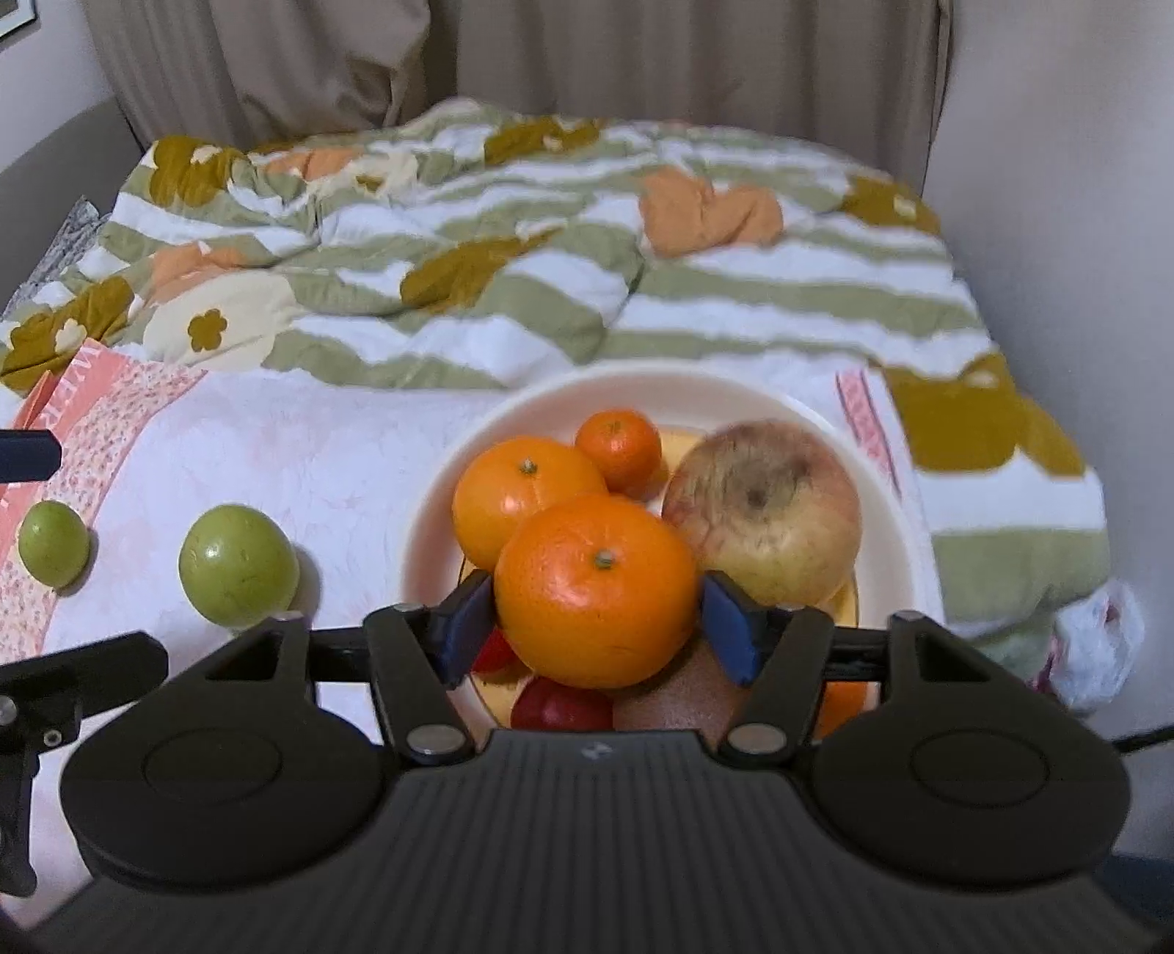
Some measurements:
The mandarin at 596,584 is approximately 5 centimetres in width.
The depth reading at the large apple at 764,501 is 17 centimetres.
